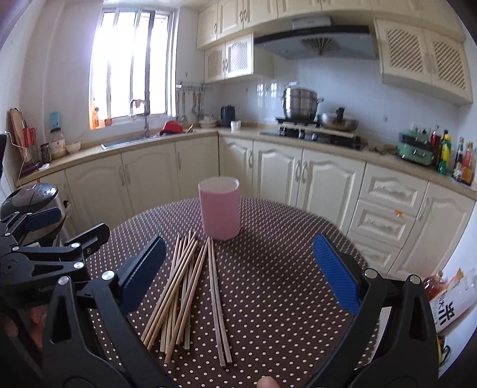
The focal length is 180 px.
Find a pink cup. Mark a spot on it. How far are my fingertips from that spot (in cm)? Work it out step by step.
Where the fingertips would meet: pixel (241, 234), depth ≈ 12.9 cm
Pink cup: pixel (219, 194), depth ≈ 34.4 cm
Ahead = object depth − fingertip depth = 34.4 − 12.9 = 21.5 cm
Right of the fingertips ≈ -3.9 cm
Down from the fingertips ≈ -1.6 cm
Straight-line distance = √(ahead² + right² + down²) = √(21.5² + (-3.9)² + (-1.6)²) = 21.9 cm
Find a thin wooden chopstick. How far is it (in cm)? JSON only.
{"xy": [214, 266], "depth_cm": 30.6}
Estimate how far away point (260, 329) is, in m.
0.19
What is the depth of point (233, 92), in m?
2.11
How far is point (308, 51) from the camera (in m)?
1.18
